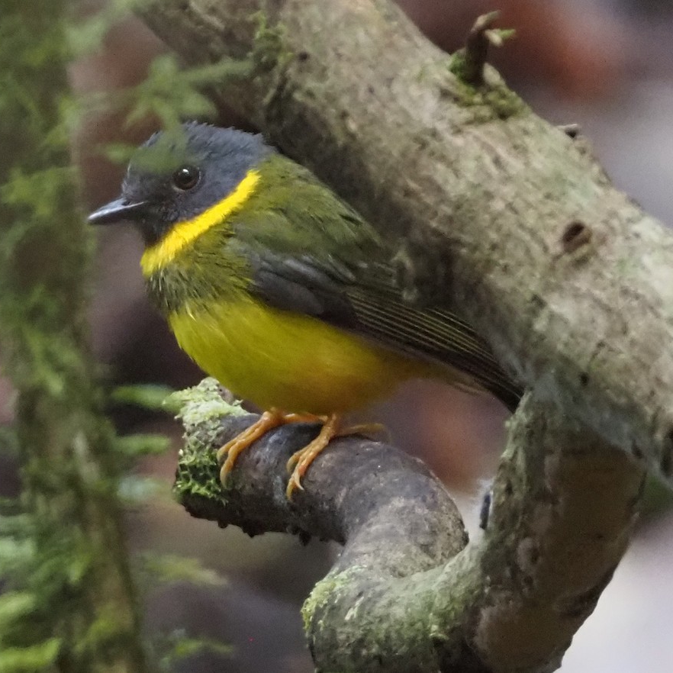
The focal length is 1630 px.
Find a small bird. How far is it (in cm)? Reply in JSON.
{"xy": [282, 287], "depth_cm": 36.2}
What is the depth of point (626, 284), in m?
0.22
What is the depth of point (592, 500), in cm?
24.7
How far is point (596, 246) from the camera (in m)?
0.23
